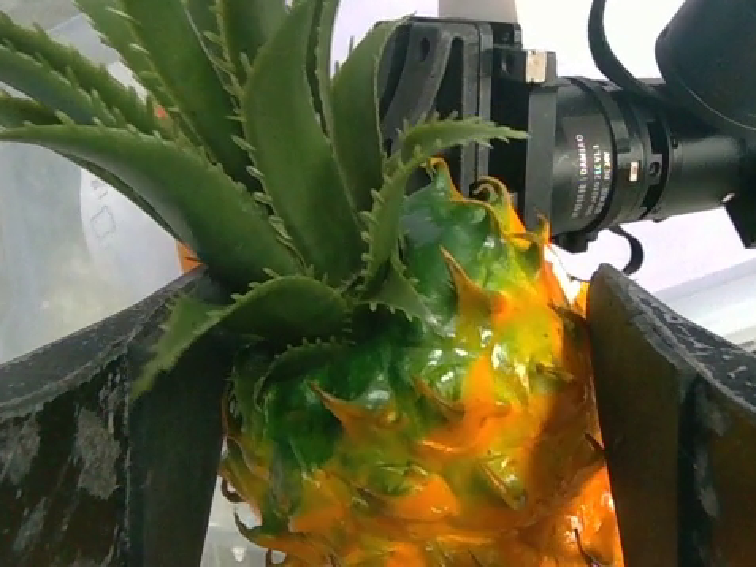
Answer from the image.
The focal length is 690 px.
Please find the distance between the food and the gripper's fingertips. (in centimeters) 5.5
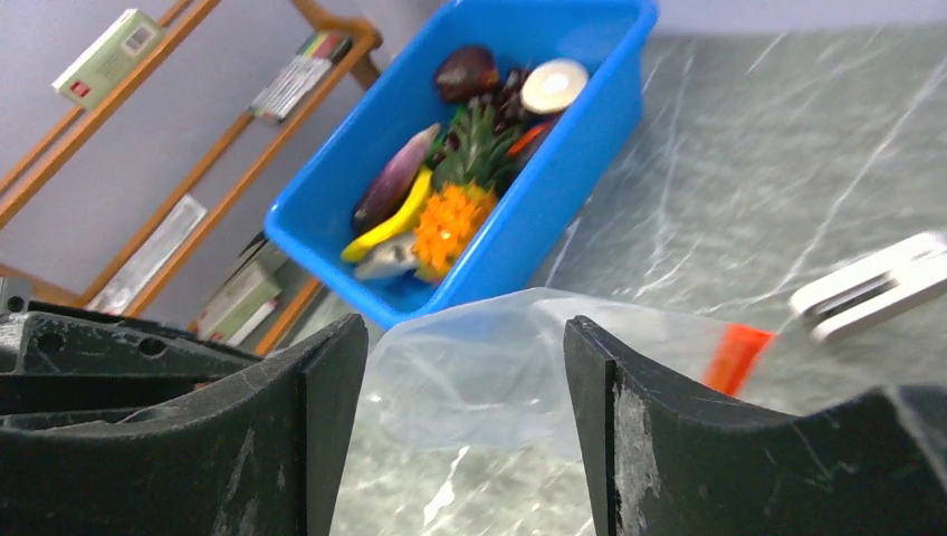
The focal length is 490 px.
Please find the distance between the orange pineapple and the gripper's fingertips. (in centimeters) 35.5
